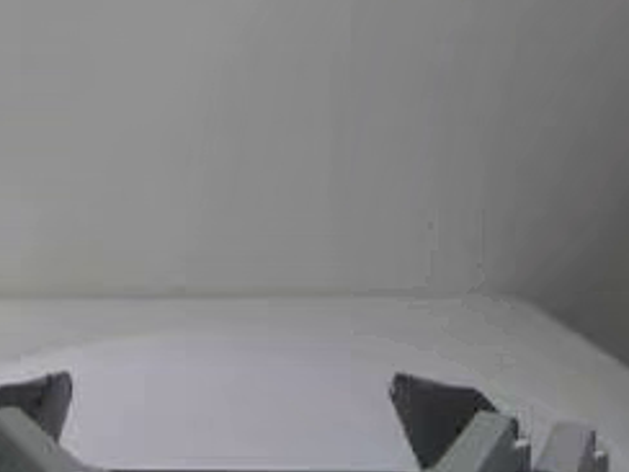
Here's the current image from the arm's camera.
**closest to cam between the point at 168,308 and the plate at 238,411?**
The plate at 238,411

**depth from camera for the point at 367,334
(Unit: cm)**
Approximately 61.7 centimetres

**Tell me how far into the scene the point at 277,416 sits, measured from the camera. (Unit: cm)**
Approximately 45.3 centimetres

